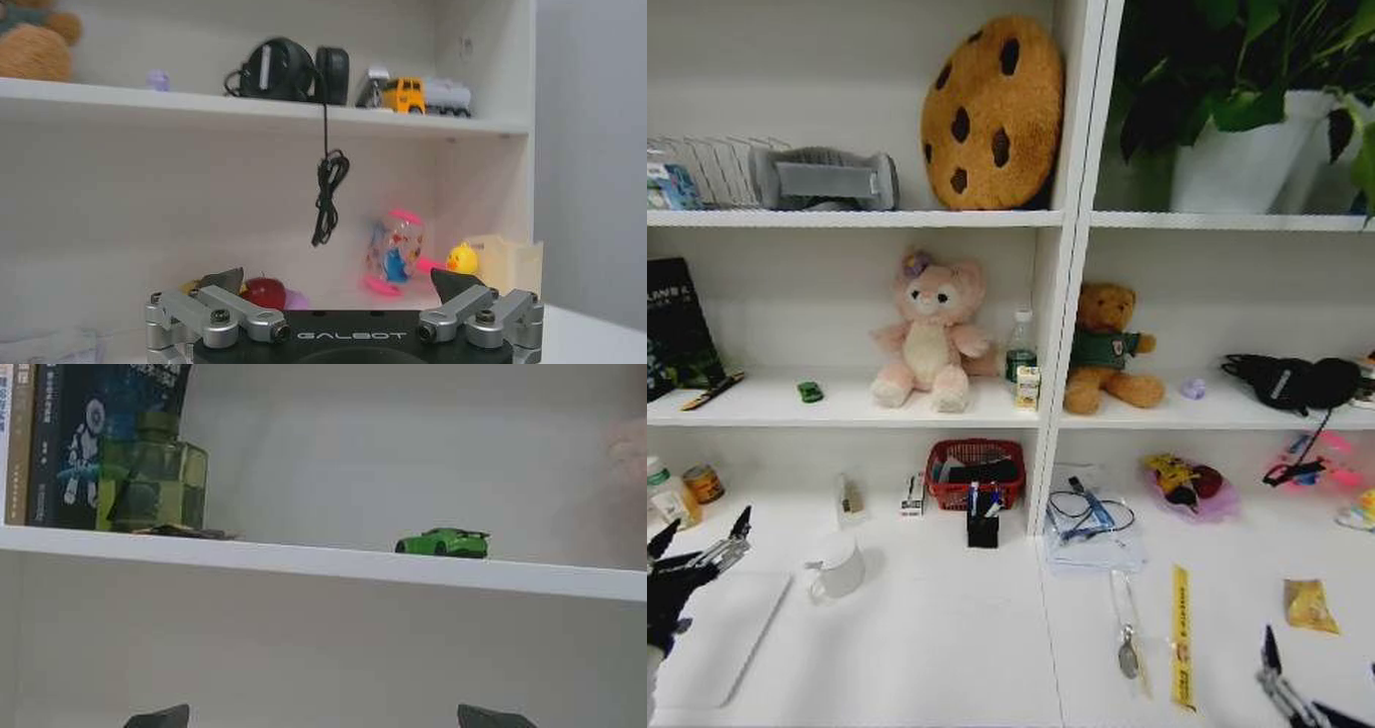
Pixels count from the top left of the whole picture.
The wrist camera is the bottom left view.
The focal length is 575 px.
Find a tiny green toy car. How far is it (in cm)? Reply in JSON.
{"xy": [440, 540], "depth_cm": 42.1}
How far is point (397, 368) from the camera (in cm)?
59.7
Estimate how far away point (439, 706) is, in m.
0.60
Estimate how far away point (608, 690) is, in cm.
56.5
